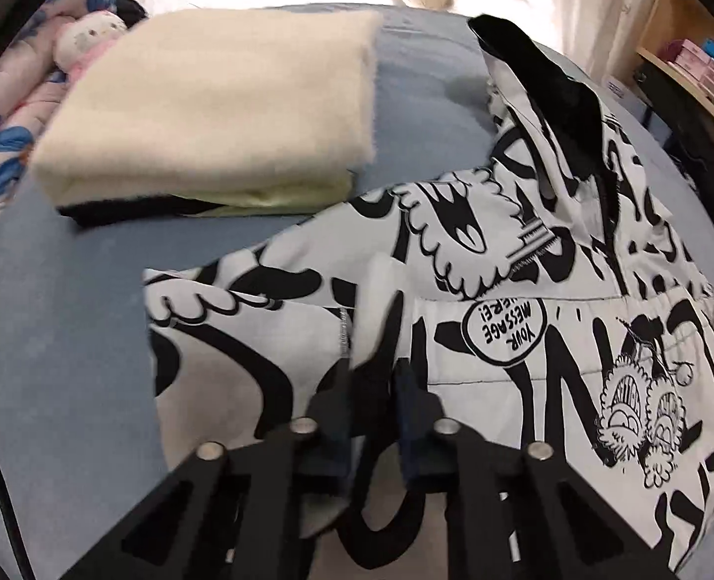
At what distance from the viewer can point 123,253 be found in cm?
17.2

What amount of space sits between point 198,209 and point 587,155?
0.357 m

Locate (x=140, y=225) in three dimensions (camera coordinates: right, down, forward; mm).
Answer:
(-162, -48, 186)

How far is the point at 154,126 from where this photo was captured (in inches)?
6.19

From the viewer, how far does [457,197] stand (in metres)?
0.189

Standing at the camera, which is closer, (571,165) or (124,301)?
(124,301)

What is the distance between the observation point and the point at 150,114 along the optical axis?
15.7 centimetres

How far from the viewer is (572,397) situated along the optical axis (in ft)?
0.474

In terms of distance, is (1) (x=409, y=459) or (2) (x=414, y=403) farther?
(2) (x=414, y=403)

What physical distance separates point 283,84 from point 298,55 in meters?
0.035

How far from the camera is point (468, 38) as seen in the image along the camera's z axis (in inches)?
18.91

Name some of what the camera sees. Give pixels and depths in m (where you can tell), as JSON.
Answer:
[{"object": "blue bed", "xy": [63, 332]}, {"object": "black-and-white printed jacket", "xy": [543, 302], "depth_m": 0.168}, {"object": "folded cream blanket", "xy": [211, 104], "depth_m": 0.163}, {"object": "wooden shelf", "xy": [707, 103]}]

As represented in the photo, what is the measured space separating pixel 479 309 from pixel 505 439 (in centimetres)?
7.3

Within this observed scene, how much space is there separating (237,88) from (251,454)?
21.0 cm

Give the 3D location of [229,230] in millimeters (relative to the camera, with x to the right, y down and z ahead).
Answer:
(-82, -38, 184)

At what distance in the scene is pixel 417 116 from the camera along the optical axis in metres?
0.266

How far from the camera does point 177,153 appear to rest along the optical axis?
0.528 feet
